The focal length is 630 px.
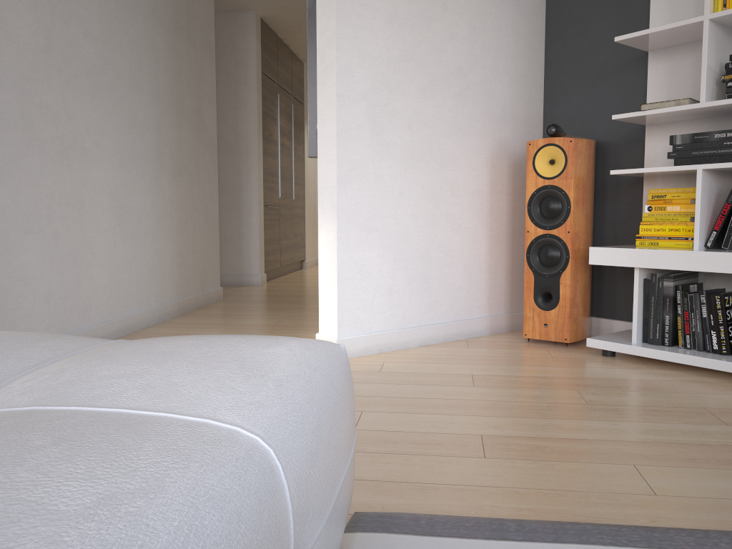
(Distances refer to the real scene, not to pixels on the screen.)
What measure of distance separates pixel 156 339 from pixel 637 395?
1.82m

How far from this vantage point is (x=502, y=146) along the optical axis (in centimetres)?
341

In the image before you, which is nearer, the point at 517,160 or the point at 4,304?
the point at 4,304

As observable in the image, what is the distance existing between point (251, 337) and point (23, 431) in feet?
1.56

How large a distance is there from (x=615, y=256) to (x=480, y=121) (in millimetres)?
1011

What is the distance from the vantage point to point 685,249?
2669mm

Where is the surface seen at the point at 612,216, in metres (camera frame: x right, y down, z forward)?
(1.28, -0.30, 3.30)

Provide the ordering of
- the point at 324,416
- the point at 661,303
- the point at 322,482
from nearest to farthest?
the point at 322,482, the point at 324,416, the point at 661,303

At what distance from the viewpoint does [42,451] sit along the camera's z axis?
55 cm

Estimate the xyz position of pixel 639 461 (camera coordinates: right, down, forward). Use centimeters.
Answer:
(71, 49, 165)

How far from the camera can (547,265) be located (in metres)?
3.13

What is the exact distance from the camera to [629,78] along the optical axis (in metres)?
3.18

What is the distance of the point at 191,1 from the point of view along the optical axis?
4.30m

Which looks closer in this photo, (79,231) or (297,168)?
(79,231)

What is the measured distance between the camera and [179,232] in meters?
4.16

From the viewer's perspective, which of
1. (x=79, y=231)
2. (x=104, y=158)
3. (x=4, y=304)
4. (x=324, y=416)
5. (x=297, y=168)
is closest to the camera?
(x=324, y=416)

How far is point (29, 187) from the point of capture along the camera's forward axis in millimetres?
2662

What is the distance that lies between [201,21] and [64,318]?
2.56 meters

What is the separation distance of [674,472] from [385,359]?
1.43 metres

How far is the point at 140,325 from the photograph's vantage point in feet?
11.8

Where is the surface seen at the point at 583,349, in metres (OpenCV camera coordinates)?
(1.04, 0.36, 3.04)

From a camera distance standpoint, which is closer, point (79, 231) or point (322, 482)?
point (322, 482)

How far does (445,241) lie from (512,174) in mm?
618
